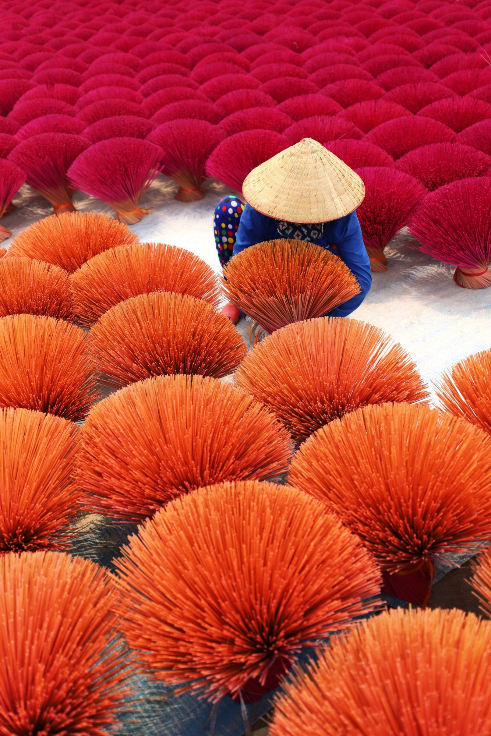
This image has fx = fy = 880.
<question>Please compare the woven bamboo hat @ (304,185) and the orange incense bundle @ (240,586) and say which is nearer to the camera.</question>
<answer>orange incense bundle</answer>
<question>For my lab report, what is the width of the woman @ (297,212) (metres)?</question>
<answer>0.46</answer>
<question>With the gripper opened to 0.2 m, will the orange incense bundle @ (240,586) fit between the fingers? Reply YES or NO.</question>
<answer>NO</answer>
